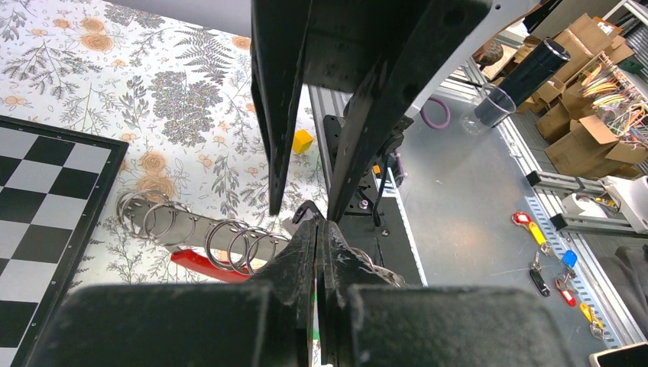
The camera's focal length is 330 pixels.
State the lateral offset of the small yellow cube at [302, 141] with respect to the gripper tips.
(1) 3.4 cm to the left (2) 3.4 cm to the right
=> (1) 3.4 cm to the left
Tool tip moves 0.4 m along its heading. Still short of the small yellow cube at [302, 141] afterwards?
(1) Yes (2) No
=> (2) No
